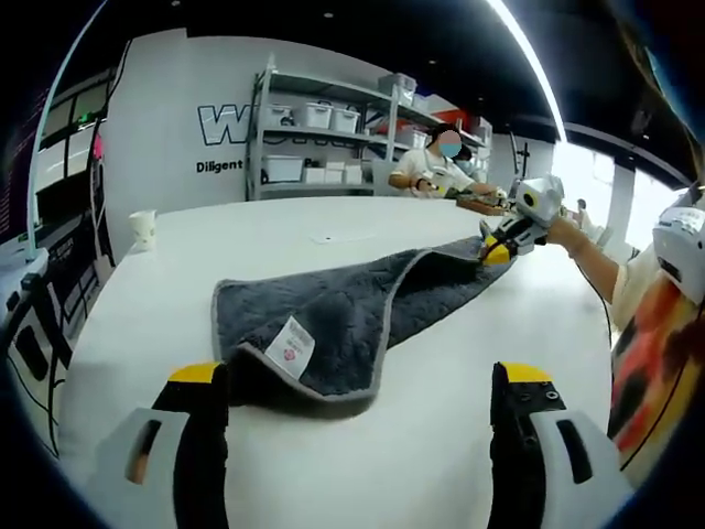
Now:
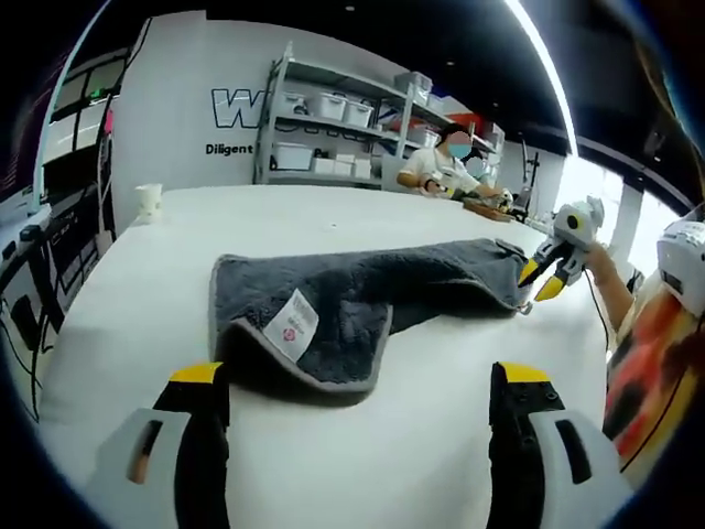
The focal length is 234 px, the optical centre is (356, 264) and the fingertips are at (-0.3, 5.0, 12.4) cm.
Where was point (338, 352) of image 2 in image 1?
[338, 366]
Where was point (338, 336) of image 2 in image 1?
[337, 350]
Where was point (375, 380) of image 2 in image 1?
[376, 388]
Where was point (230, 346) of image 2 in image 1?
[236, 369]
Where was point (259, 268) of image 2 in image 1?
[257, 291]
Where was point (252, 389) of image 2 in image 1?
[259, 408]
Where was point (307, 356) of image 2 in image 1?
[308, 373]
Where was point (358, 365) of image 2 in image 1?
[358, 376]
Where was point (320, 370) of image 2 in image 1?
[321, 385]
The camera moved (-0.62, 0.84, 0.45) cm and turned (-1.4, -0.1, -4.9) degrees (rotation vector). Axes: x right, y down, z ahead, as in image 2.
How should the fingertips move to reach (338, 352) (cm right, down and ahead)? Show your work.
In image 1: (338, 366)
Lens distortion: small
Corrected for the turn = (338, 366) rotated by (1.4, 0.1, 4.9) degrees = (330, 357)
Parallax in x = 330 − 338 = -8 px, too small to triangulate
Depth by eye ≈ 17.2 cm
Right of the camera ≈ -1.4 cm
Down from the camera ≈ 6.8 cm
Offset = (right, down, depth) − fingertips = (-1.4, 6.8, 17.2) − (-0.3, 5.0, 12.4) = (-1.1, 1.8, 4.8) cm
Between the fingers? no
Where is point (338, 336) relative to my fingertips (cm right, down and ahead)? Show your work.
In image 1: (337, 350)
Lens distortion: small
Corrected for the turn = (337, 350) rotated by (1.4, 0.1, 4.9) degrees = (331, 342)
Parallax in x = 331 − 338 = -7 px, too small to triangulate
Depth by eye ≈ 18.3 cm
Right of the camera ≈ -1.4 cm
Down from the camera ≈ 5.9 cm
Offset = (right, down, depth) − fingertips = (-1.4, 5.9, 18.3) − (-0.3, 5.0, 12.4) = (-1.1, 0.9, 5.9) cm
Between the fingers? no
